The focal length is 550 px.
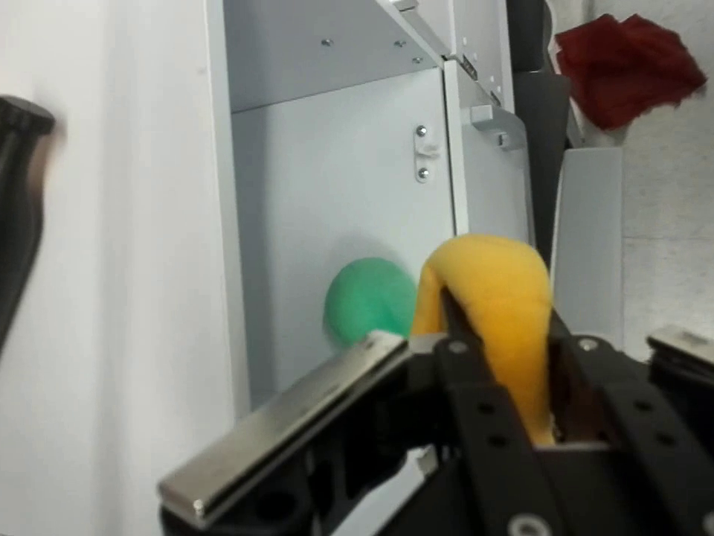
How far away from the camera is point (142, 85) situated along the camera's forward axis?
0.189 metres

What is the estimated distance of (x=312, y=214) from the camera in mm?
436

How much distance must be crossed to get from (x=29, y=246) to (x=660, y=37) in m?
1.172

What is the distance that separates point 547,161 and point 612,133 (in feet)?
1.860

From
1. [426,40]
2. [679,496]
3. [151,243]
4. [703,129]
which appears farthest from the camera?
[703,129]

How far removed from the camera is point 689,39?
1025mm

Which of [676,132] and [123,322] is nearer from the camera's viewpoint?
[123,322]

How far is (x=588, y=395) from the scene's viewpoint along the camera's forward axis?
113 mm

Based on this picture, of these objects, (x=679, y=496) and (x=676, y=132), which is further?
(x=676, y=132)

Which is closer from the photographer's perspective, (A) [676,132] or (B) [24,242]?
(B) [24,242]

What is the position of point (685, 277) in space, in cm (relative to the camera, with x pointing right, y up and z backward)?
(63.9, -1.8, -101.6)

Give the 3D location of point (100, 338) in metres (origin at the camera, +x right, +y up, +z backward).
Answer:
(-0.089, -0.025, -0.198)

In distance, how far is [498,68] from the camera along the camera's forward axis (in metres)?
0.507

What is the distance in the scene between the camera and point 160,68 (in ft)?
0.609

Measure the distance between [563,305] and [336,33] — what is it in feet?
0.986

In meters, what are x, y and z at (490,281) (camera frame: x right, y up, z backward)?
(0.038, -0.004, -0.153)

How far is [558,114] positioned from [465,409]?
2.131 feet

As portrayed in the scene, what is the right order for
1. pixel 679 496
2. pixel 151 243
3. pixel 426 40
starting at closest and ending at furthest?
pixel 679 496 → pixel 151 243 → pixel 426 40

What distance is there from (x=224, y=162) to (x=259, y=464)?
0.113 meters

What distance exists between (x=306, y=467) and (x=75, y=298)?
0.469 ft

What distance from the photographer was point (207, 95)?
0.176 m

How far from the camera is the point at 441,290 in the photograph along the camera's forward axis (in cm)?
16.0

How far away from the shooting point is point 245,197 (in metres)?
0.471
